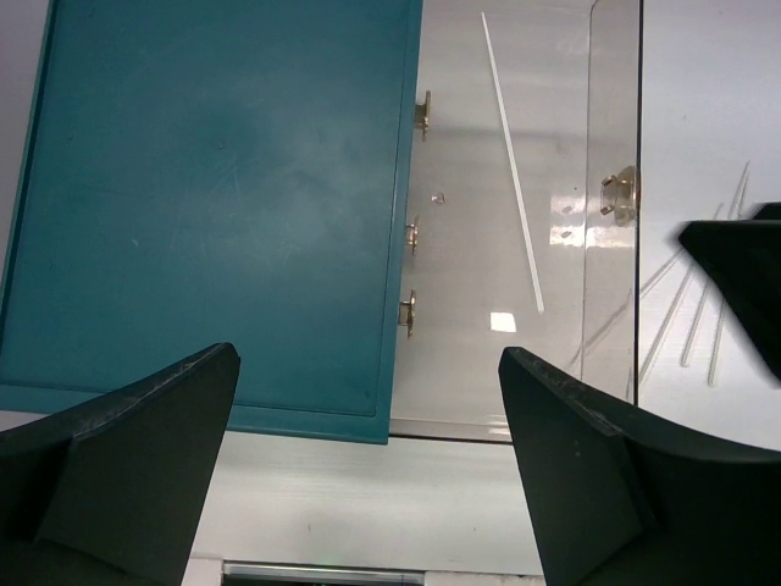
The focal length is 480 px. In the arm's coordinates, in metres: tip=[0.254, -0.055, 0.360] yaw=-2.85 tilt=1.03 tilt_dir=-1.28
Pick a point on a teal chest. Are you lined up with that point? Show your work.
Teal chest: pixel (220, 183)
Going straight down, the gripper lands at: (375, 362)
Offset right in the picture ≈ -0.093 m
Offset up in the picture ≈ 0.104 m
Picture right, in the arm's axes = (cos(yaw), sin(yaw)) = (cos(-2.85), sin(-2.85)) = (-0.958, -0.287)
Picture up, in the arm's axes = (-sin(yaw), cos(yaw)) = (0.287, -0.958)
Move = offset right × picture right + offset up × picture up = -0.093 × (-0.958, -0.287) + 0.104 × (0.287, -0.958) = (0.119, -0.073) m
Target = tip + move = (0.254, -0.055) + (0.119, -0.073) = (0.373, -0.128) m
Length of the move = √(0.119² + (-0.073)²) = 0.140 m
Lined up (within 0.02 m)? 0.140 ≥ 0.02, so no
